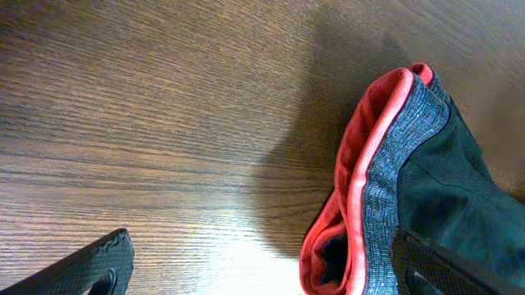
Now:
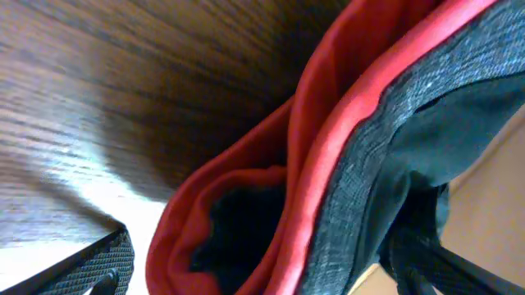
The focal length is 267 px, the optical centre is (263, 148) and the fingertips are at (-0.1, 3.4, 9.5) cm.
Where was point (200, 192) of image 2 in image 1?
[313, 246]
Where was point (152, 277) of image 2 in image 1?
[305, 291]
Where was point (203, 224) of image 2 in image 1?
[321, 262]
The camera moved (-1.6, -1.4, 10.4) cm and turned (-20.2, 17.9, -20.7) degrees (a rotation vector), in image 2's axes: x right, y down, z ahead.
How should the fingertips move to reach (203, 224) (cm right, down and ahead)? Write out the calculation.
Same point in image 1: (321, 262)
Lens distortion: small
Without the rotation = (321, 262) rotated by (20.2, -17.9, 20.7) degrees = (212, 160)
Shift in y = 160 − 224 = -64 px
Pixels from centre = 160 − 148 = 12 px
Depth = (focal length × move down − pixels from centre × move ahead) ÷ shift = (267 × (-1.4) − 12 × 10.4) ÷ (-64) = (-373.8 − 124.8) ÷ (-64) = -498.6 ÷ (-64) = 7.8 cm
Right of the camera = (x − centre x) × depth ÷ focal length = (203 − 263) × 7.8 ÷ 267 = -1.8 cm
Down from the camera = (y − centre y) × depth ÷ focal length = (224 − 148) × 7.8 ÷ 267 = 2.2 cm
Offset = (right, down, depth) − fingertips = (-1.8, 2.2, 7.8) − (-0.1, 3.4, 9.5) = (-1.7, -1.2, -1.7) cm
Between the fingers? maybe
